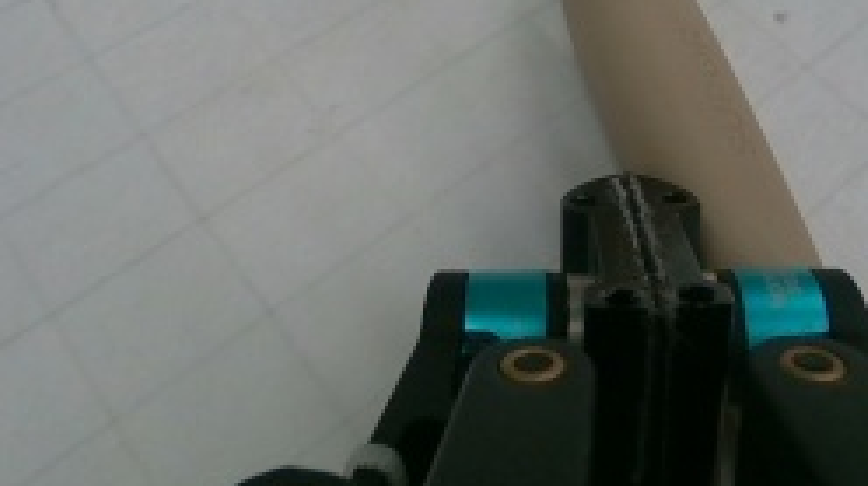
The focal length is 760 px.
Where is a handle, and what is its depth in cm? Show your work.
Position in the image: (670, 43)
Edges: (604, 129), (733, 67)
Apparent size = √((733 - 604)² + (129 - 67)²) = 143 px
Physical size ≈ 1.9 cm
Depth = focal length × physical size / apparent size = 760 × 1.9 / 143 = 10.1 cm
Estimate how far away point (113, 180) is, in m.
0.12
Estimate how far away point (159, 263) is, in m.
0.11
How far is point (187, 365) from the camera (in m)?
0.10
